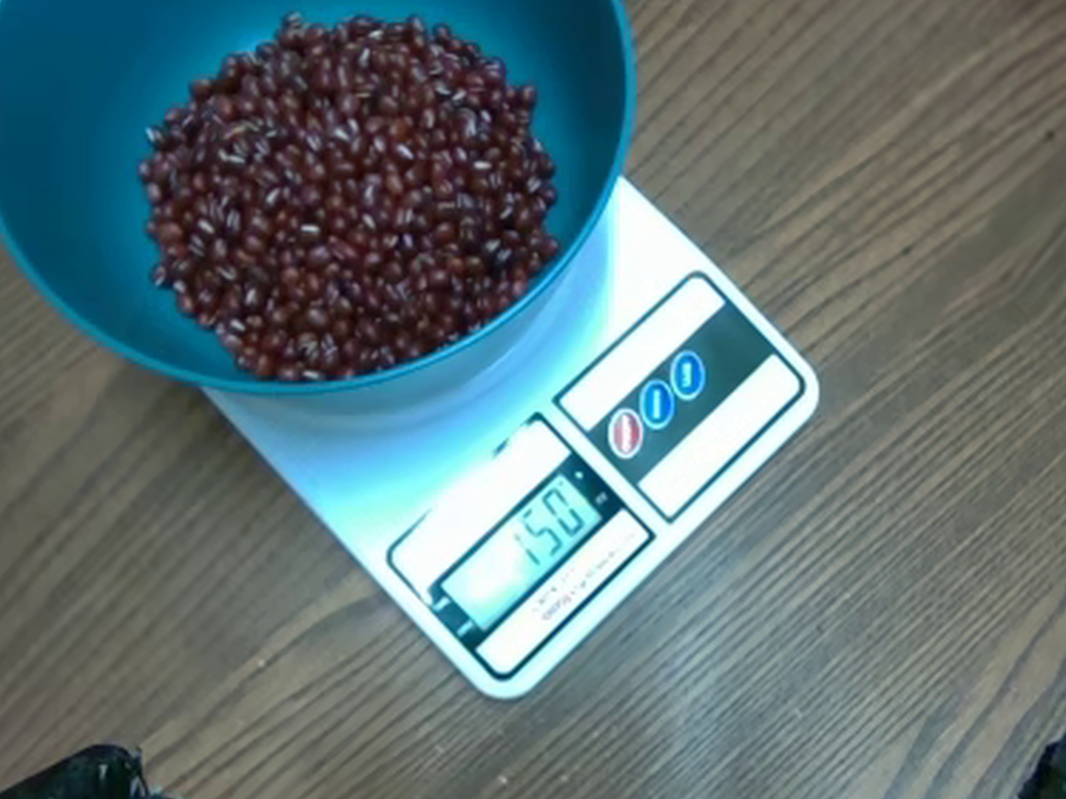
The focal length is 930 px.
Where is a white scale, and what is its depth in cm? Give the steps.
Location: (513, 490)
Edges: (354, 556), (694, 245)
Span in the image = √((694 - 354)² + (556 - 245)²) = 461 px
Real span ≈ 15.2 cm
Depth = focal length · real span / span in the image = 930 · 15.2 / 461 = 30.7 cm
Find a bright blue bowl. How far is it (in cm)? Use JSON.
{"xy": [106, 29], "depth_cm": 26.3}
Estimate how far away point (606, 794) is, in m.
0.297
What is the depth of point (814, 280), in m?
0.336
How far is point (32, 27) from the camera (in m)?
0.242
